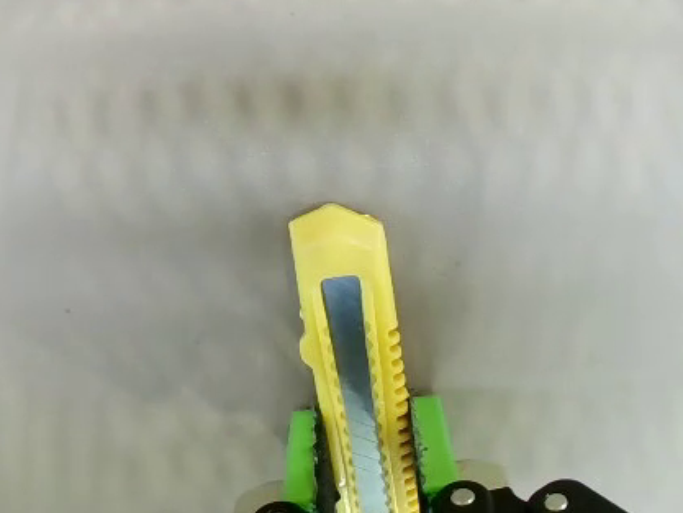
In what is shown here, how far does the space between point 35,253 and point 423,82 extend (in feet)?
0.36

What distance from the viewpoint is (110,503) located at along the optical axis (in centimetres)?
16.4

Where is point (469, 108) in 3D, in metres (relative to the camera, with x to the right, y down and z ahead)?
(0.031, -0.035, 0.138)

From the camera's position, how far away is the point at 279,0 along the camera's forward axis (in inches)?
5.15

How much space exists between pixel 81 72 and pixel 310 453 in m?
0.11

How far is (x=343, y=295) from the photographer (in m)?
0.13

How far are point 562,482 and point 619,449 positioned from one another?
8.0 cm

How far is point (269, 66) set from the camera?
0.441 feet

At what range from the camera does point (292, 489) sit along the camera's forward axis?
11.1 centimetres

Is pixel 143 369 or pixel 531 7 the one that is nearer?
pixel 531 7

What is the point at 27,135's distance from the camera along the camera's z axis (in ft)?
0.45

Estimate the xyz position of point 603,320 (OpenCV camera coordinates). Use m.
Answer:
(0.072, 0.018, 0.153)

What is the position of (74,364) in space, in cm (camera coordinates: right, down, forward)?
(-7.4, 3.0, 15.2)

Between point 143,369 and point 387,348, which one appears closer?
point 387,348

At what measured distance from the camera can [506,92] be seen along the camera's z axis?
137 millimetres

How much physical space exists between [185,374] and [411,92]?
0.09 metres

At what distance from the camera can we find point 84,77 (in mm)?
133

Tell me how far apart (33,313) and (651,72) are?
0.586 ft

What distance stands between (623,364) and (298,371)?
9.3 cm

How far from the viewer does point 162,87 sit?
0.442 ft
